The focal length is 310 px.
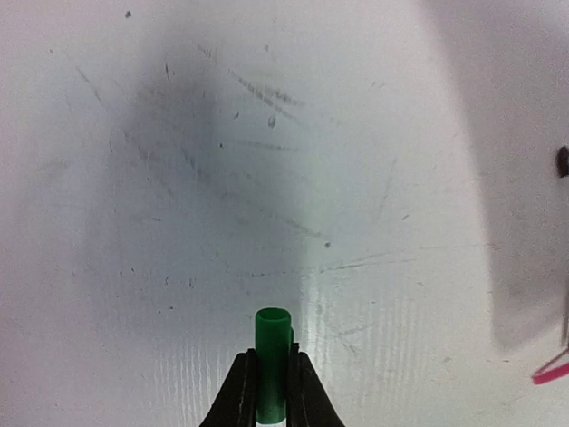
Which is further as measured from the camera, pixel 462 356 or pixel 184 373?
pixel 462 356

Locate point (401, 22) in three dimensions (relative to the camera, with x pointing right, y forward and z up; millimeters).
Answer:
(76, 161, 121)

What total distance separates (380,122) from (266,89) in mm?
63

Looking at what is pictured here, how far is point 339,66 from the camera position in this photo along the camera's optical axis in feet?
0.50

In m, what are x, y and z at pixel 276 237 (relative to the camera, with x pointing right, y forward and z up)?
(-0.004, 0.145, -0.011)

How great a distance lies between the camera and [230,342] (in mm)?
140

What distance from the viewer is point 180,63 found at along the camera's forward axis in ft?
0.47

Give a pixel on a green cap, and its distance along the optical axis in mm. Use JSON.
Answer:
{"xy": [273, 357], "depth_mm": 87}

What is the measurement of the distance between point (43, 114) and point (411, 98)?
8.30 inches

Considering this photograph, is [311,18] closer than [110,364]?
No

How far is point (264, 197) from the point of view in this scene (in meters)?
0.14

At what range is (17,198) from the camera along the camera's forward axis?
12.7cm

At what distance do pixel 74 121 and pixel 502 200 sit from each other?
25.8 centimetres

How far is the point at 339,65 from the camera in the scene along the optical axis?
0.15 metres

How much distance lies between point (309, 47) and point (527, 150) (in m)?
0.17

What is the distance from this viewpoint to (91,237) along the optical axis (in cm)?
13.3

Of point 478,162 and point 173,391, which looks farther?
point 478,162

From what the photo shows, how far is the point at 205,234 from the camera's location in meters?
0.14
